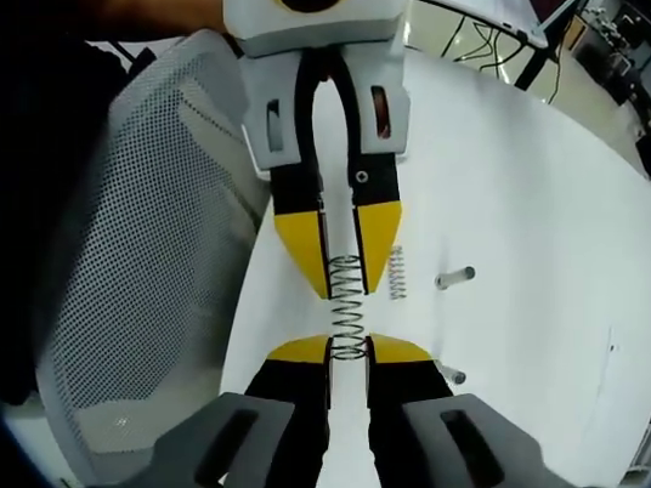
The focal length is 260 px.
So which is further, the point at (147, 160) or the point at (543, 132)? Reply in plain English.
The point at (543, 132) is further.
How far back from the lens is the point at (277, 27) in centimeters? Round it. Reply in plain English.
Approximately 8 cm.
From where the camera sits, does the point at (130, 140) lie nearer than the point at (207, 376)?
yes
